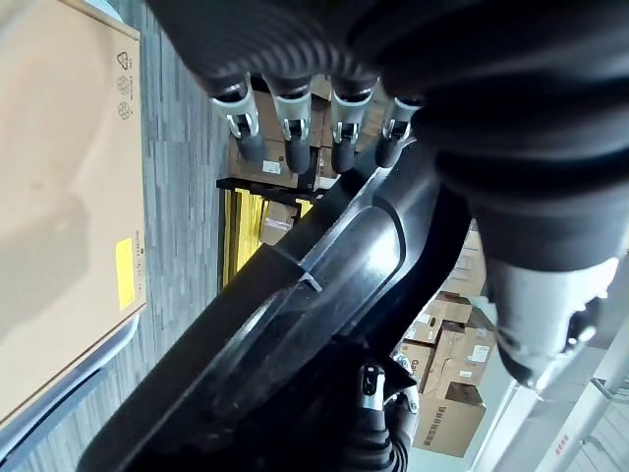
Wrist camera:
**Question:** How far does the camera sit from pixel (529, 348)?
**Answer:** 0.114 meters.

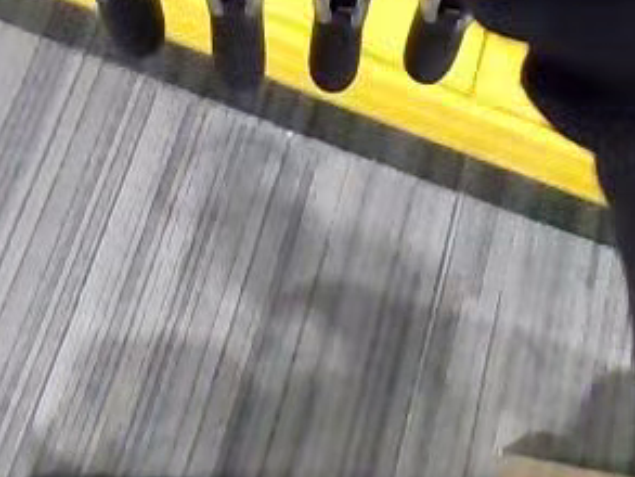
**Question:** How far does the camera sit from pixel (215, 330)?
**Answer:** 0.582 meters.

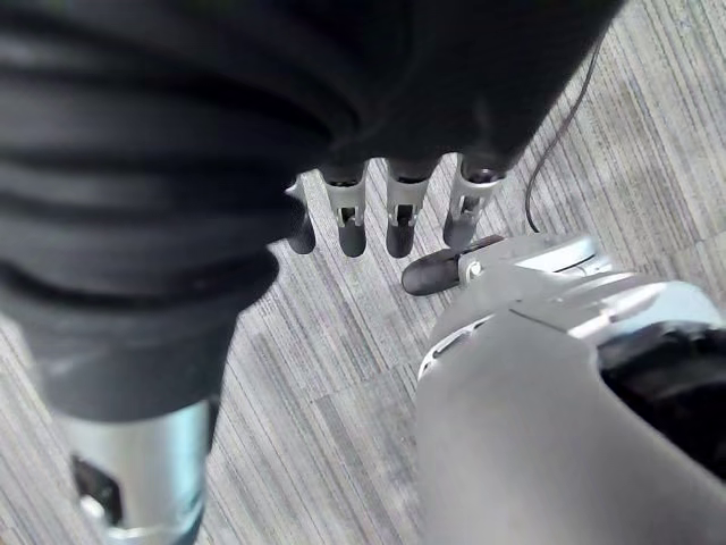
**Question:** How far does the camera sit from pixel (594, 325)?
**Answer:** 0.113 meters.

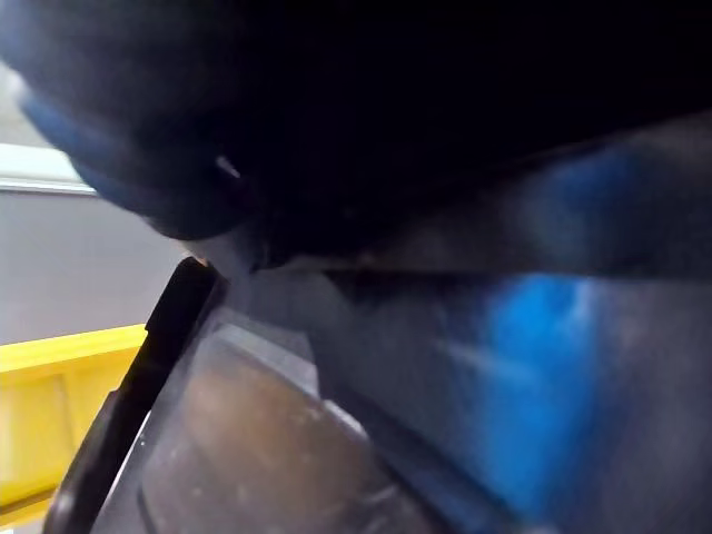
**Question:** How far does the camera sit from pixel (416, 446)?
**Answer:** 0.090 meters.

